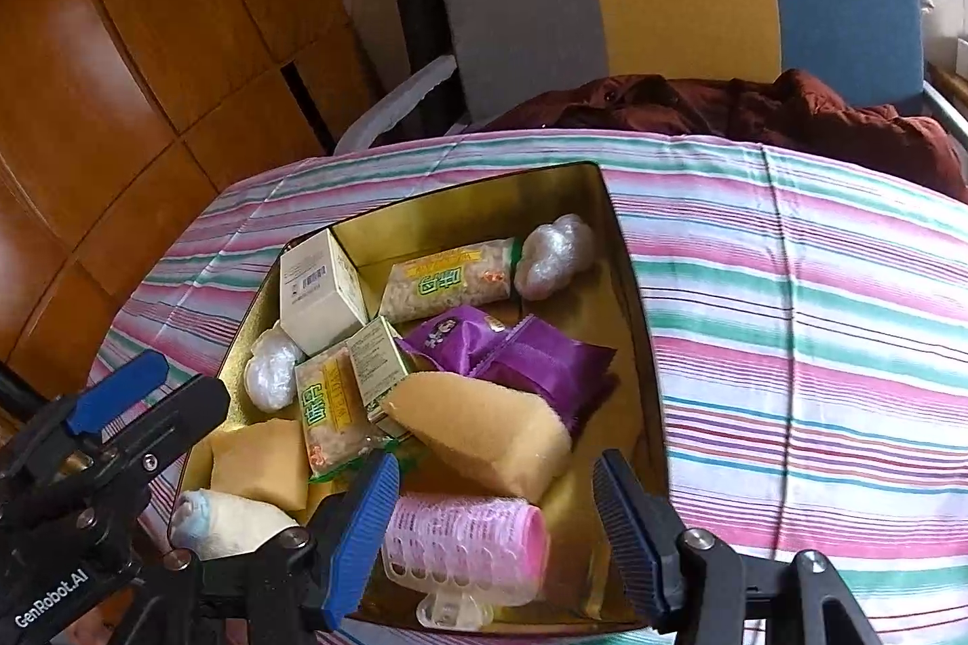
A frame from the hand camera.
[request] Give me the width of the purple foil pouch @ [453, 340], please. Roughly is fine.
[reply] I'd say 5 cm.
